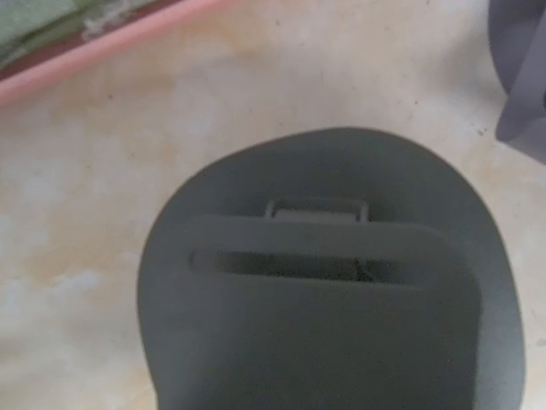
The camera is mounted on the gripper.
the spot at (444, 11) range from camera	12.1 centimeters
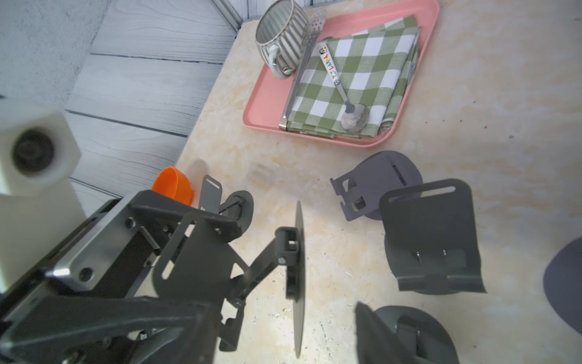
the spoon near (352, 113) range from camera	29.0 centimeters
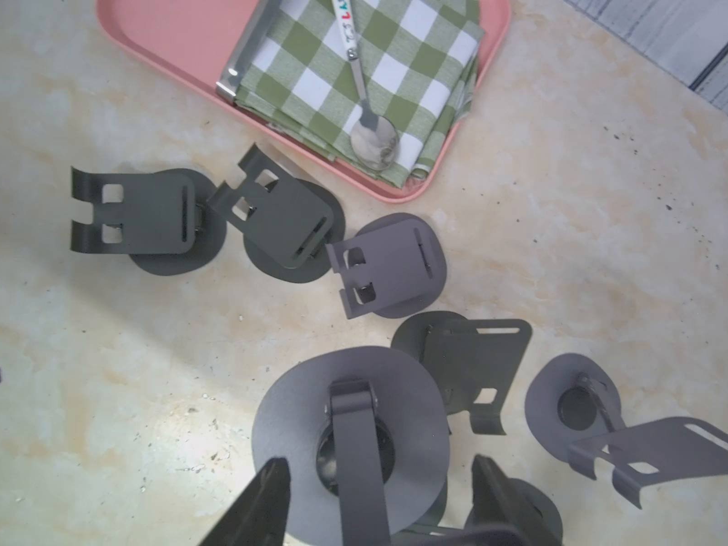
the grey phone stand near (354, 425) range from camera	10.9 centimeters
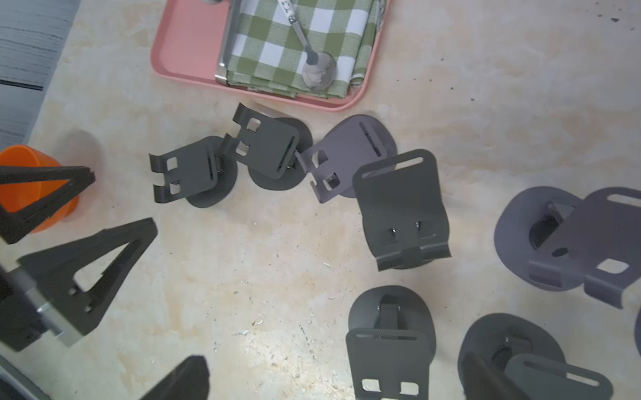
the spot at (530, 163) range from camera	24.3 centimeters
